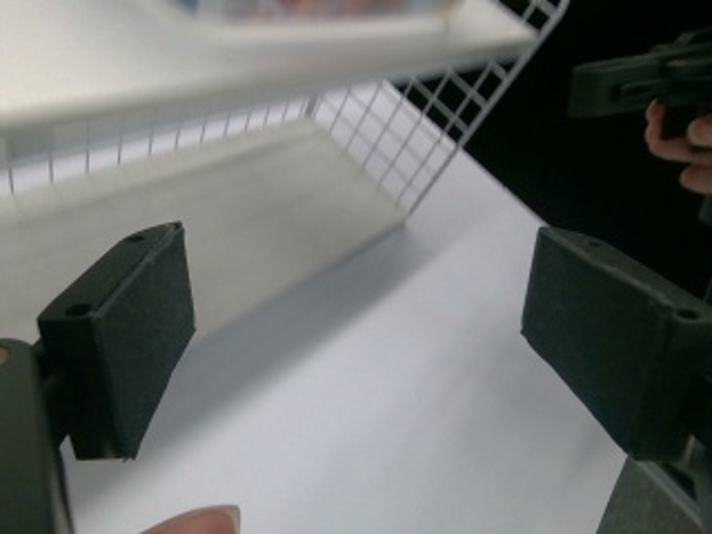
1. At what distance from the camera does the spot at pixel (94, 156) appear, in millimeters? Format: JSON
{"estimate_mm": 348}
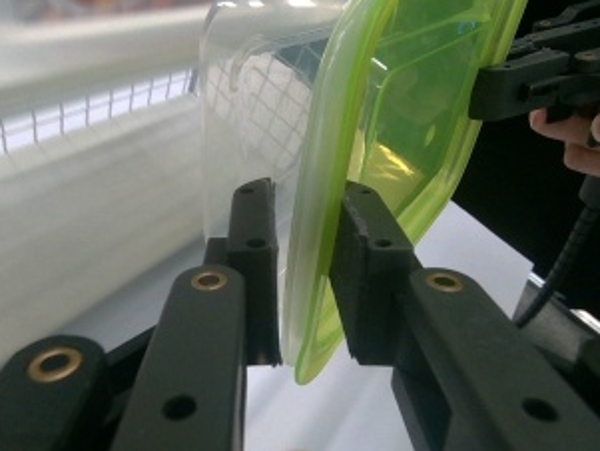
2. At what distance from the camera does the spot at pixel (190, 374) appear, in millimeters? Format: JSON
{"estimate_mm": 55}
